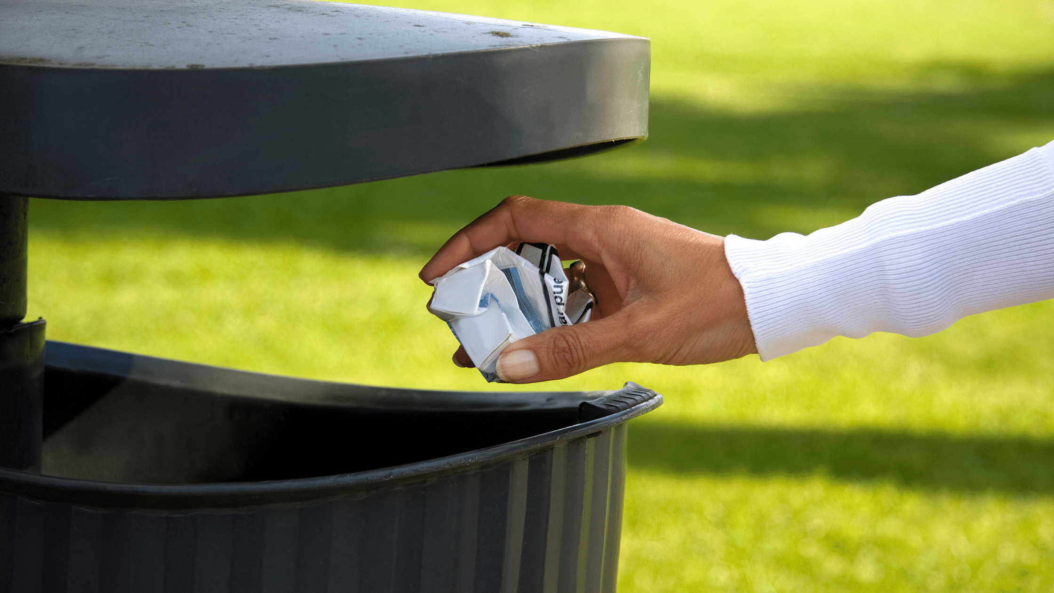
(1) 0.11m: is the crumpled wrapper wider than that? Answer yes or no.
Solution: no
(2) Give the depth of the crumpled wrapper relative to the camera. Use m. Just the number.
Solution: 0.72
